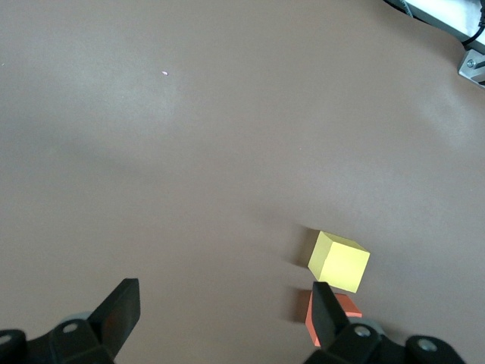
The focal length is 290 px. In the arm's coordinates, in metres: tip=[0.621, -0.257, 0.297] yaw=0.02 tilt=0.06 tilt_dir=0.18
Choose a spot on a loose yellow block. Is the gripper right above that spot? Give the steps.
Loose yellow block: pixel (339, 262)
Spot straight below the gripper: (228, 209)
Error right in the picture ≈ 0.159 m
Error up in the picture ≈ -0.072 m
Picture right, in the arm's axes = (cos(yaw), sin(yaw)) = (cos(0.02), sin(0.02)) = (1.000, 0.020)
Picture up, in the arm's axes = (-sin(yaw), cos(yaw)) = (-0.020, 1.000)
Move = error right * picture right + error up * picture up = 0.159 * (1.000, 0.020) + (-0.072) * (-0.020, 1.000) = (0.160, -0.069) m
New position = tip + move = (0.621, -0.257) + (0.160, -0.069) = (0.781, -0.326) m
Distance to move = sqrt(0.160^2 + (-0.069)^2) = 0.174 m
Lined up (within 0.02 m)? 0.174 >= 0.02, so no
